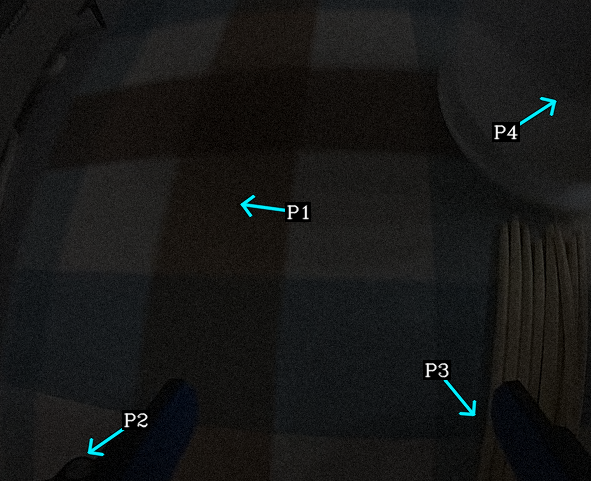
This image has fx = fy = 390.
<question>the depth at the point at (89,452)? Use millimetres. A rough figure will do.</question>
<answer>Approx. 143mm</answer>
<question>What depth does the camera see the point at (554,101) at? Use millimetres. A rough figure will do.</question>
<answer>Approx. 105mm</answer>
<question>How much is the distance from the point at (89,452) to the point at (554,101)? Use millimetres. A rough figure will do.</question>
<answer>Approx. 233mm</answer>
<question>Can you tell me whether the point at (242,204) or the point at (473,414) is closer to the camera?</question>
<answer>The point at (473,414)</answer>
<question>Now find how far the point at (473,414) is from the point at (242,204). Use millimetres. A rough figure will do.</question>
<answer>Approx. 135mm</answer>
